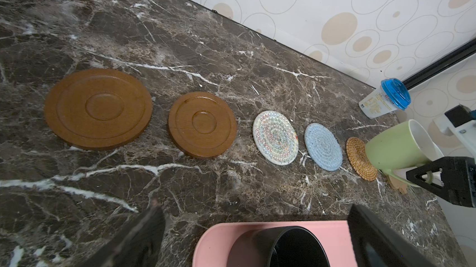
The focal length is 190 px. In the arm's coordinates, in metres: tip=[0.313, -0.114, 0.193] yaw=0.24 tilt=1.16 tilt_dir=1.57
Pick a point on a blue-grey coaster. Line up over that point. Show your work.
Blue-grey coaster: pixel (323, 146)
Spot straight below the gripper: (182, 238)
Offset right in the picture ≈ 0.266 m
Offset up in the picture ≈ 0.169 m
Picture right, in the arm's axes = (cos(yaw), sin(yaw)) = (cos(0.24), sin(0.24)) = (0.971, 0.238)
Picture up, in the arm's axes = (-sin(yaw), cos(yaw)) = (-0.238, 0.971)
Move = offset right * picture right + offset up * picture up = 0.266 * (0.971, 0.238) + 0.169 * (-0.238, 0.971) = (0.218, 0.227) m
Goal = tip + move = (0.313, -0.114) + (0.218, 0.227) = (0.531, 0.113) m
Distance to move = sqrt(0.218^2 + 0.227^2) = 0.315 m
Lined up already (within 0.02 m)? 0.315 >= 0.02, so no
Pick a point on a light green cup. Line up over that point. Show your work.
Light green cup: pixel (402, 148)
Spot straight below the gripper: (182, 238)
Offset right in the picture ≈ 0.355 m
Offset up in the picture ≈ 0.141 m
Picture right, in the arm's axes = (cos(yaw), sin(yaw)) = (cos(0.24), sin(0.24)) = (0.971, 0.238)
Picture up, in the arm's axes = (-sin(yaw), cos(yaw)) = (-0.238, 0.971)
Move = offset right * picture right + offset up * picture up = 0.355 * (0.971, 0.238) + 0.141 * (-0.238, 0.971) = (0.311, 0.221) m
Goal = tip + move = (0.313, -0.114) + (0.311, 0.221) = (0.624, 0.107) m
Distance to move = sqrt(0.311^2 + 0.221^2) = 0.382 m
Lined up already (within 0.02 m)? 0.382 >= 0.02, so no
